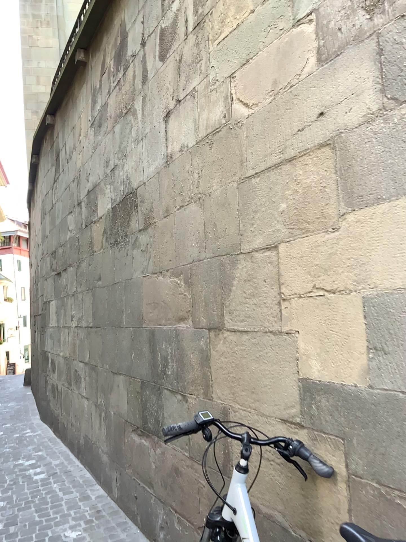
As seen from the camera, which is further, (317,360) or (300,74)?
(300,74)

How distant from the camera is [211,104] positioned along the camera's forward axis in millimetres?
2283

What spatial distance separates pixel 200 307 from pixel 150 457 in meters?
1.22

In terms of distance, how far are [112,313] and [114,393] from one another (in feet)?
2.09

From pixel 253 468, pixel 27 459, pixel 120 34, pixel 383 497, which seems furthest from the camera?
pixel 27 459

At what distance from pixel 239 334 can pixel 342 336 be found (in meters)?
0.61

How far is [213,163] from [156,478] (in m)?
1.95

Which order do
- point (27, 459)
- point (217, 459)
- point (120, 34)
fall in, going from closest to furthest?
point (217, 459)
point (120, 34)
point (27, 459)

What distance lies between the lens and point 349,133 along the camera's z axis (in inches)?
59.6

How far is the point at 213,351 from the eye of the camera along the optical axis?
2.23m

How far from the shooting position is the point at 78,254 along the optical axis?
471 centimetres

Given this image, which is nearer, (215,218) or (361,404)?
(361,404)

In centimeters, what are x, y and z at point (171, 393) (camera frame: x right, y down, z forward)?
(-19, 73, 267)

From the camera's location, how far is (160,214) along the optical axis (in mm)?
2834

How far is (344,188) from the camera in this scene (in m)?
1.53

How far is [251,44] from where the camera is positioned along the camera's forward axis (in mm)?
2002

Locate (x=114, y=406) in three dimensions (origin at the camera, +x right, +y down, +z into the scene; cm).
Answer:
(-71, 109, 361)

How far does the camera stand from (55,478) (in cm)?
421

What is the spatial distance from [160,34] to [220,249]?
5.25 ft

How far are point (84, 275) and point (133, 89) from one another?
1.94m

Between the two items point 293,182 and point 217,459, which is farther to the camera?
point 217,459

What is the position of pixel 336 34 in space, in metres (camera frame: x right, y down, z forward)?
(0.46, -0.81, 1.57)

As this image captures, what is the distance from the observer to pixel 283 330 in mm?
1780
